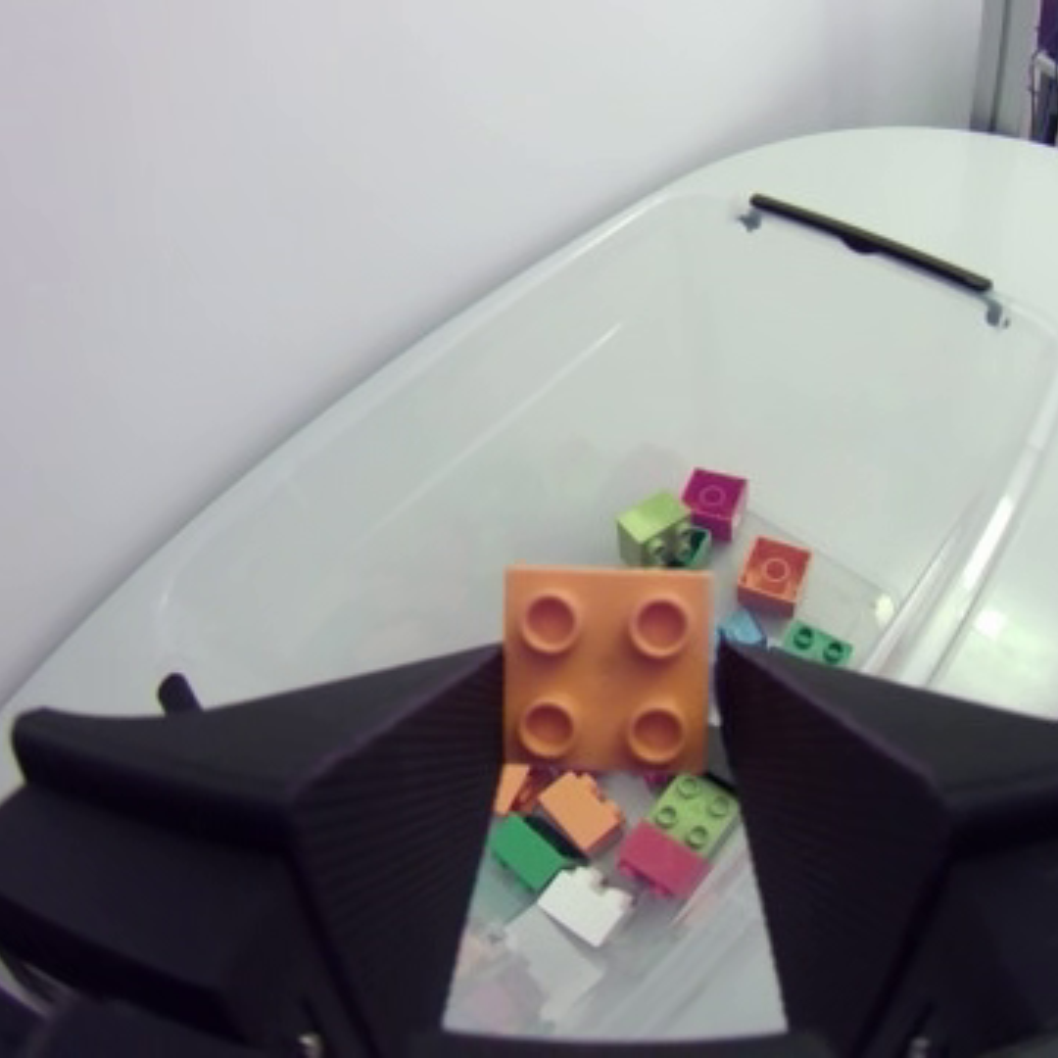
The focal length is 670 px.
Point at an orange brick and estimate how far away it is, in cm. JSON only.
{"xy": [606, 630], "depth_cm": 9.6}
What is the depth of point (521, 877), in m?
0.240
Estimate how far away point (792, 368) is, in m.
0.297
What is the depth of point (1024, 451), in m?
0.163
